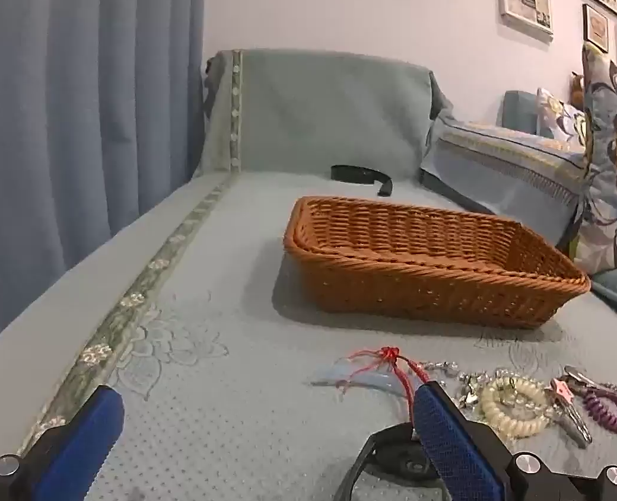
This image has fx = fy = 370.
The scene depth at the spot at (388, 297) is 29.4 cm.
The scene depth at the spot at (76, 224) is 55.5 cm.
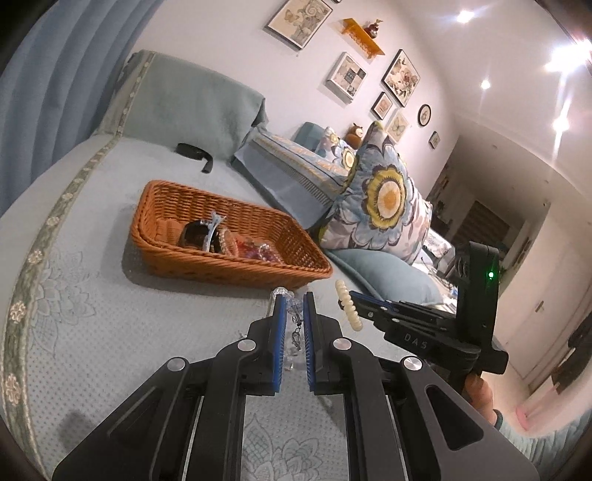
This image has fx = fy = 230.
The scene depth at the spot at (228, 292) is 29.0 cm.
The scene depth at the spot at (446, 131) is 246.1 cm.
